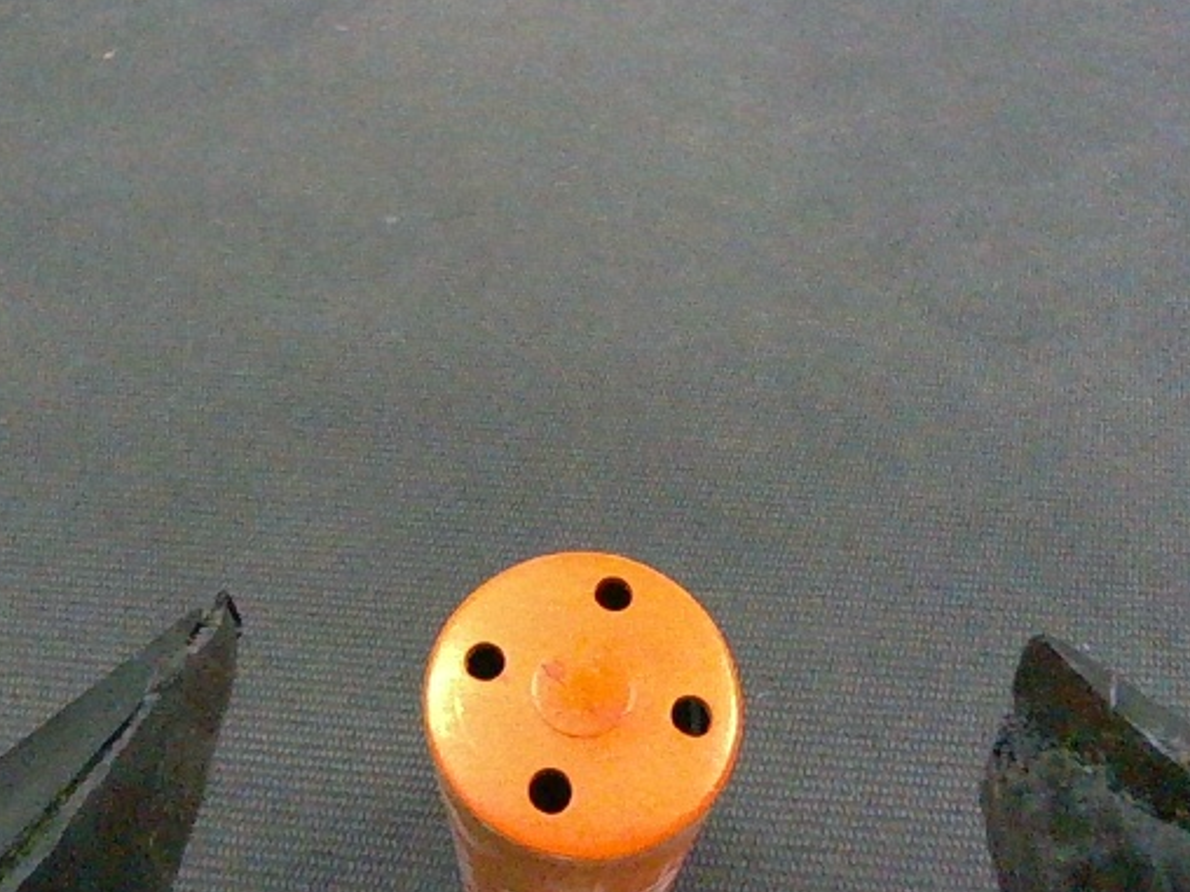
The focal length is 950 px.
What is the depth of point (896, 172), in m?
0.354
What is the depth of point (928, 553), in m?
0.239
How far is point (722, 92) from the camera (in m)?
0.395
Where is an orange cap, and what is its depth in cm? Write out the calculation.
Position in the image: (582, 743)
Edge pixels: (440, 790), (742, 714)
Size in the image = √((742 − 440)² + (790 − 714)²) = 311 px
Actual size ≈ 4.2 cm
Depth = focal length × actual size / size in the image = 950 × 4.2 / 311 = 12.8 cm
